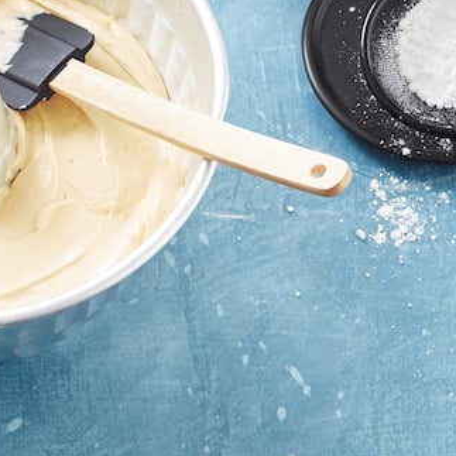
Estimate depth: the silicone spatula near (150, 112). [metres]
0.972 m
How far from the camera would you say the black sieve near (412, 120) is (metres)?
1.095 m
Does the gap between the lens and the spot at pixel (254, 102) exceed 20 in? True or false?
true
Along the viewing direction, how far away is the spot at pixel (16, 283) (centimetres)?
100.0 cm
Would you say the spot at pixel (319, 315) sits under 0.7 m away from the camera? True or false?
false
